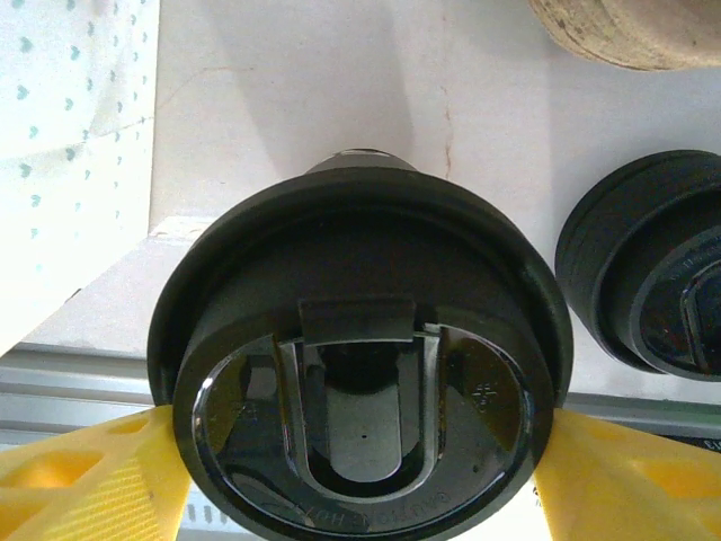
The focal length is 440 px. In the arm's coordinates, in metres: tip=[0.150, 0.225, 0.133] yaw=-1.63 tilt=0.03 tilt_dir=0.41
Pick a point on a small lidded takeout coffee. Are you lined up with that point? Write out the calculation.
Small lidded takeout coffee: at (361, 372)
Where the gripper would land: (364, 428)
Gap right in the image: about -0.001 m
Gap up in the image: about 0.019 m
Image right, in the arm's axes = (cos(yaw), sin(yaw)) = (cos(-1.63), sin(-1.63)) = (-0.059, -0.998)
Image up, in the arm's axes = (-sin(yaw), cos(yaw)) = (0.998, -0.059)
Move = gap right * image right + gap up * image up = -0.001 * (-0.059, -0.998) + 0.019 * (0.998, -0.059) = (0.019, 0.000) m
Target = tip + move = (0.150, 0.225) + (0.019, 0.000) = (0.169, 0.225) m
Length of the move = sqrt(0.019^2 + 0.000^2) = 0.019 m
Lined up (within 0.02 m)? 0.019 < 0.02, so yes
